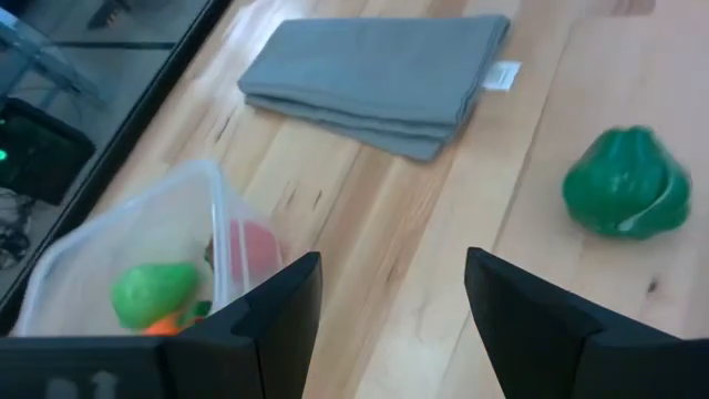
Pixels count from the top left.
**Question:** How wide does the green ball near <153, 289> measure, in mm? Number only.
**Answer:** 41

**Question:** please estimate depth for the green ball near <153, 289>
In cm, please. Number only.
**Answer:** 26.5

